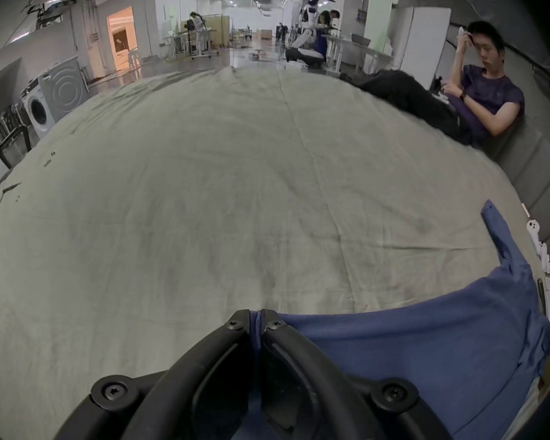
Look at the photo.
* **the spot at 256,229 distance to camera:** 6.6 in
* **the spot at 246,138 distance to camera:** 10.1 in
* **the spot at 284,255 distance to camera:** 6.1 in
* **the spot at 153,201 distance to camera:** 6.9 in
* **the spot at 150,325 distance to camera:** 4.2 in
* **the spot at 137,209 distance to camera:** 6.5 in
